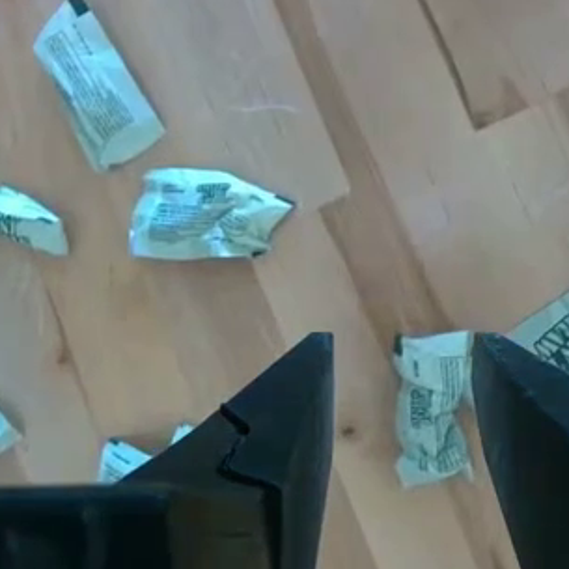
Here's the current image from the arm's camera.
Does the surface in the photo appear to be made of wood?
Yes, it does.
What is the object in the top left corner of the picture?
A small printed packet
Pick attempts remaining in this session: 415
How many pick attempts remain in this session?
There are 415 pick attempts remaining in this session.
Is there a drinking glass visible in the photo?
No, there is not.
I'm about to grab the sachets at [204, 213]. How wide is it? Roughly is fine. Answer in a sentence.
A grasp on the sachets at [204, 213] requires a jaw opening of about 3 centimetres.
